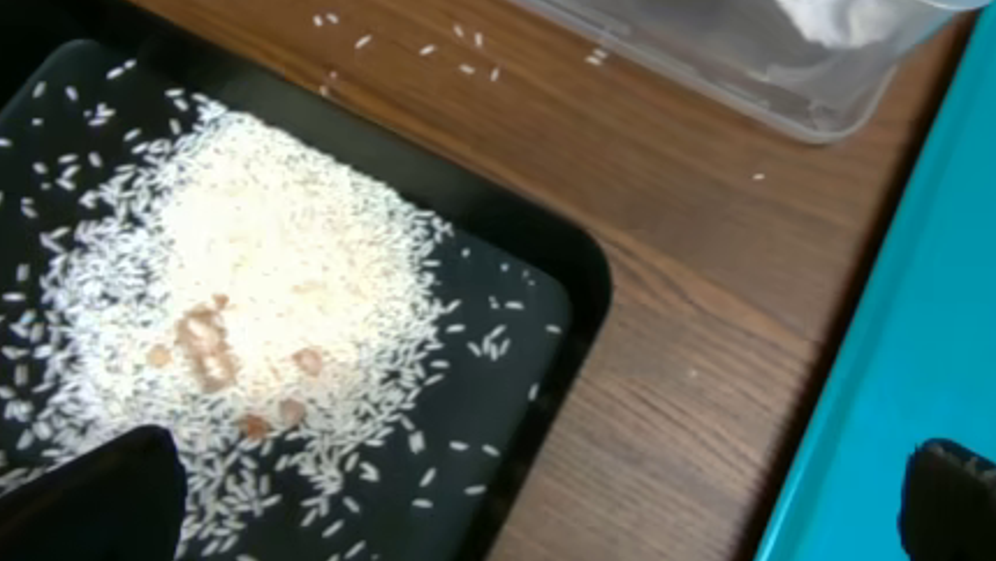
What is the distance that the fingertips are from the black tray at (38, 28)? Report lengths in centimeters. 31.9 cm.
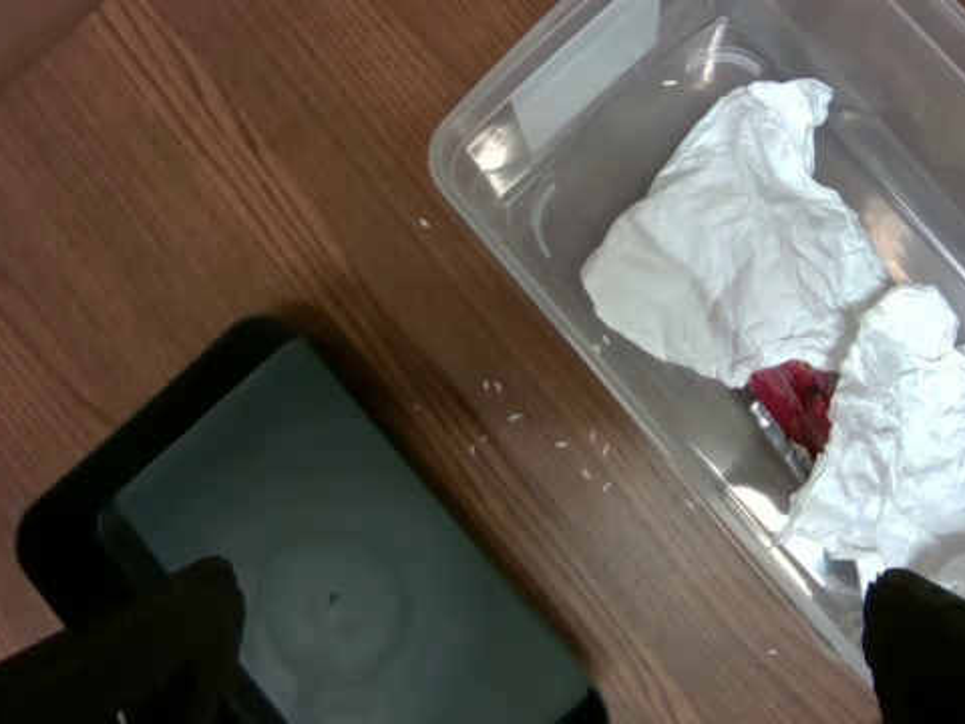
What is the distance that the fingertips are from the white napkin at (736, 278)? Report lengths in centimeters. 23.8 cm.
